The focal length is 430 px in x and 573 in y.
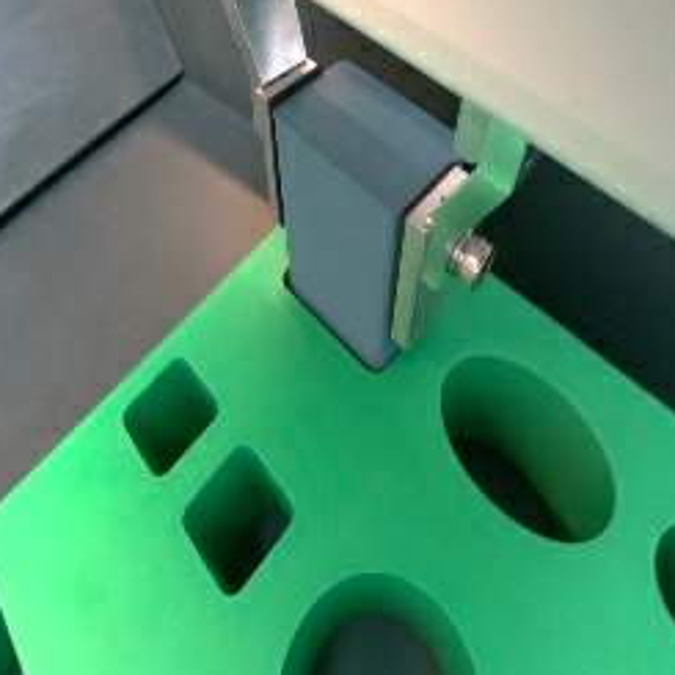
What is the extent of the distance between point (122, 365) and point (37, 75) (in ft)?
0.61

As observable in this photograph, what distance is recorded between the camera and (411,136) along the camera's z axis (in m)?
0.12

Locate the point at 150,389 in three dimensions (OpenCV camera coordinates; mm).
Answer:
(-69, 15, 157)

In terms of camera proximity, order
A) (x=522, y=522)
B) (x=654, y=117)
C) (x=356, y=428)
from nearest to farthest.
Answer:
1. (x=654, y=117)
2. (x=356, y=428)
3. (x=522, y=522)

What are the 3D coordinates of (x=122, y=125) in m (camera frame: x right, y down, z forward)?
(-0.160, -0.119, 0.316)

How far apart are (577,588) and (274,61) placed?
0.466 feet

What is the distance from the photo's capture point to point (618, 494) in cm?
12.7

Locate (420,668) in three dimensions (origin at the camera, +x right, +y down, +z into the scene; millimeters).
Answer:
(30, 90, 155)

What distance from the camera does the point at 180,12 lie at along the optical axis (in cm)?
30.9

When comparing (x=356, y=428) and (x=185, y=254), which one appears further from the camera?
(x=185, y=254)

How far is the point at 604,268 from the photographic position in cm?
18.7

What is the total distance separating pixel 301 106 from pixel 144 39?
0.867 ft

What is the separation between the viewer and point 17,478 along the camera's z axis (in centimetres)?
19.9

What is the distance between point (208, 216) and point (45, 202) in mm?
120

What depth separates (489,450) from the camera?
183 mm

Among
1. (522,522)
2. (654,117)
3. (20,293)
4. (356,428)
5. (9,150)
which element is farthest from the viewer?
(9,150)

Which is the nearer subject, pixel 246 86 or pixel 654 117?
pixel 654 117

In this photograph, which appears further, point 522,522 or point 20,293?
point 20,293

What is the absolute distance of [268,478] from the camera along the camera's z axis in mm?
145

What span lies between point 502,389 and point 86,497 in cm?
14.5

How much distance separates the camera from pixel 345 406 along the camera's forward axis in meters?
0.15

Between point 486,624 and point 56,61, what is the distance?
0.36 metres

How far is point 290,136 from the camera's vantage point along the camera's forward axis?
0.12m
